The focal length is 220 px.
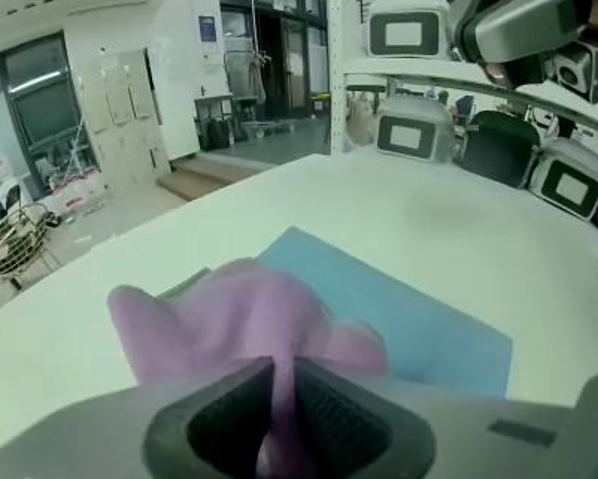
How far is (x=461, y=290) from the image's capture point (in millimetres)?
177

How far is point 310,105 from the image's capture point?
5235mm

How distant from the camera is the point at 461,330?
0.434 ft

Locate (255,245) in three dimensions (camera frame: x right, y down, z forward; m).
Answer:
(-0.047, 0.006, 0.241)

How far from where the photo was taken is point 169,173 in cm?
280.4

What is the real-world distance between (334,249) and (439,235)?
14.7cm

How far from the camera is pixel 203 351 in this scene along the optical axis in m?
0.11

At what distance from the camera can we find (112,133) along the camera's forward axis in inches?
83.34

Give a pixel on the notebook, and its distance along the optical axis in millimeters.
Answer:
(409, 318), 144 millimeters

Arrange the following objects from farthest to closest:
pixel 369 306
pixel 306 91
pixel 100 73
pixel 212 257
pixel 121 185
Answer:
pixel 306 91 → pixel 121 185 → pixel 100 73 → pixel 212 257 → pixel 369 306

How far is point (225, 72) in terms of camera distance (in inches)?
130.29

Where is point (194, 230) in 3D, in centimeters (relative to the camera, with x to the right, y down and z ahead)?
(-13.6, -1.3, 27.4)

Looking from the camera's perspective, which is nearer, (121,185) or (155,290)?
(155,290)

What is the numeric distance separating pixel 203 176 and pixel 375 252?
2.63 meters

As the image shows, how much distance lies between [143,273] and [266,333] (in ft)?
0.57

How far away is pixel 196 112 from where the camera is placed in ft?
9.50

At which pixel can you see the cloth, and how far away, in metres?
[240, 324], 0.119 metres

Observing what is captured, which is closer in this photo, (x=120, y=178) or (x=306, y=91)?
(x=120, y=178)

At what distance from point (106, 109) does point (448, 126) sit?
330.8cm
